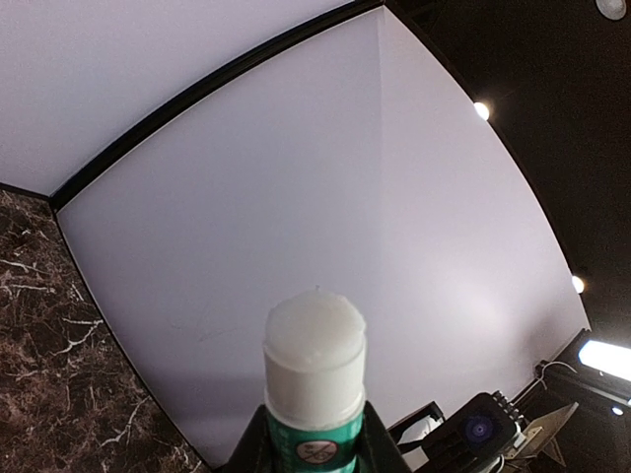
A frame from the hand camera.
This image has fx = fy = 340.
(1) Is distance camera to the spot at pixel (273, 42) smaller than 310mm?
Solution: no
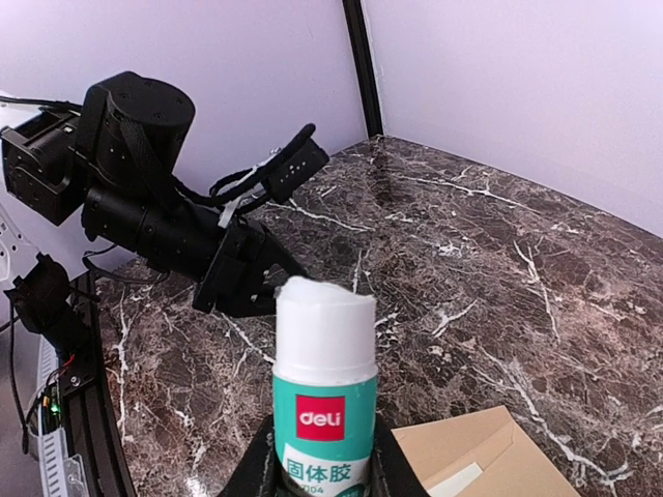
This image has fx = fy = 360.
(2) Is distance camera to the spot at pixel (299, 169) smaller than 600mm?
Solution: yes
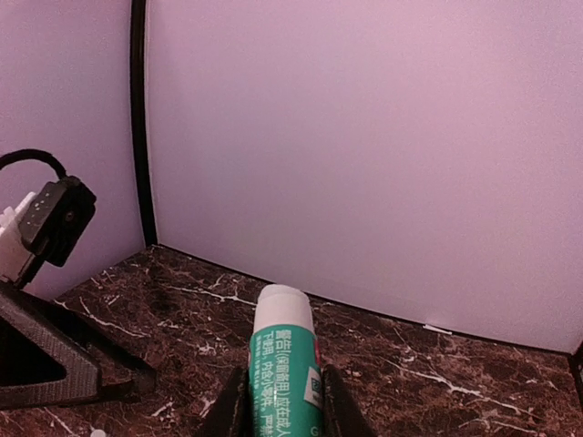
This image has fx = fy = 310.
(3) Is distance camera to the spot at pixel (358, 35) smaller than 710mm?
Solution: yes
